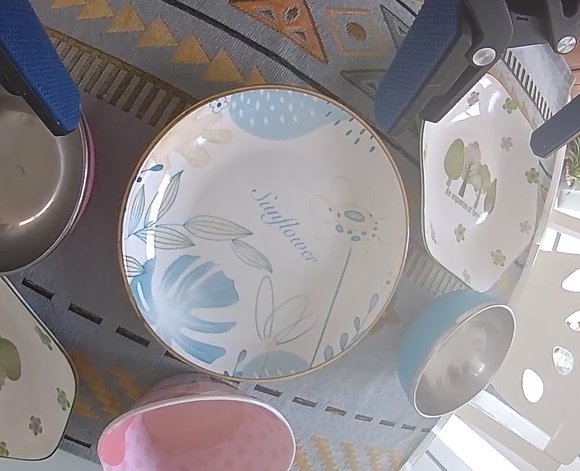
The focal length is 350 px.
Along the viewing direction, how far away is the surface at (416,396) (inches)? 10.5
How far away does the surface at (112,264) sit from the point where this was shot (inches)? 7.7
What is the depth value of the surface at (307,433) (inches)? 11.0
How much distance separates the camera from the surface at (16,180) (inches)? 6.3
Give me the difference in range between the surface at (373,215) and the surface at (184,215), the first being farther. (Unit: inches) 1.8
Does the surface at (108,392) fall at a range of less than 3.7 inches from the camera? No.
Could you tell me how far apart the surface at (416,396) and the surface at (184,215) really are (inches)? 9.4
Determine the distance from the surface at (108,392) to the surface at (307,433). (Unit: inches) 6.9
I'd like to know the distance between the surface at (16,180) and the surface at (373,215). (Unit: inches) 9.6
